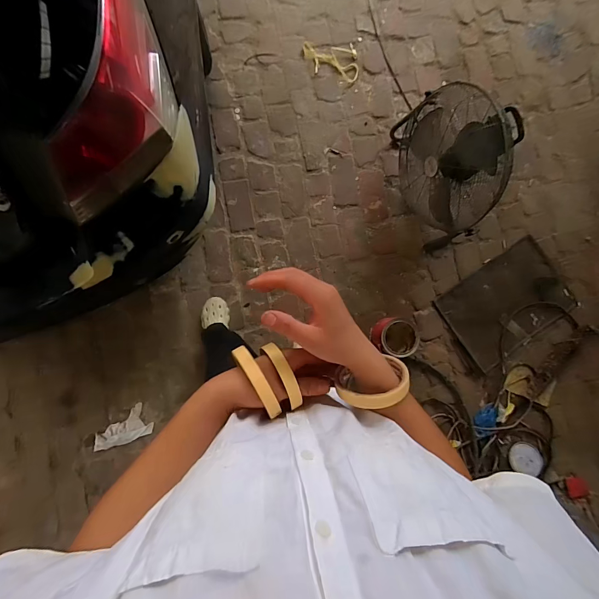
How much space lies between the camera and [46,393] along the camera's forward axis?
139.0 centimetres

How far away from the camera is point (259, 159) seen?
145.1 cm

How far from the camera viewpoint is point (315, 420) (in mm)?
367

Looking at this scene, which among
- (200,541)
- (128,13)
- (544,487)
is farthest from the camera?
(128,13)

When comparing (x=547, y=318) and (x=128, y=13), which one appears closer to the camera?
(x=128, y=13)

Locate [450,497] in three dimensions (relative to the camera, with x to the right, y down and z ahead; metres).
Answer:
(0.114, 0.149, 0.251)

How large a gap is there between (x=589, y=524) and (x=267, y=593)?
6.677ft

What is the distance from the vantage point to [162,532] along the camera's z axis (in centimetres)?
21.4

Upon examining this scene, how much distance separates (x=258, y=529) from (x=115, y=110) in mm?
668

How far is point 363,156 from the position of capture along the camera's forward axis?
149.0 cm

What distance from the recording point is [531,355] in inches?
59.97

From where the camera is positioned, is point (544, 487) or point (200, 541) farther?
point (544, 487)

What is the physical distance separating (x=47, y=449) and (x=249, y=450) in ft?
5.188

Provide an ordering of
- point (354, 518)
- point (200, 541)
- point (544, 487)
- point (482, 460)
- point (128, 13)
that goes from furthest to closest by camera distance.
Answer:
point (482, 460) → point (128, 13) → point (544, 487) → point (354, 518) → point (200, 541)

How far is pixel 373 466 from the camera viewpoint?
265 mm

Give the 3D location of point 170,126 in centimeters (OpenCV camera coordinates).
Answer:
(-26.2, -34.9, 67.2)

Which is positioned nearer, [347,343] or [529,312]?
[347,343]

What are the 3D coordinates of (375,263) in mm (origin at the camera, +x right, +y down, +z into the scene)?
(335, -158, 1470)

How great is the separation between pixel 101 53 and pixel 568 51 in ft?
6.467

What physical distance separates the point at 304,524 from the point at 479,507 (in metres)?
0.137

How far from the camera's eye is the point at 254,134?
1.458 m

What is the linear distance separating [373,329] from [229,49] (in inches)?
54.38

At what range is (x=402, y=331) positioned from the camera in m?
1.442
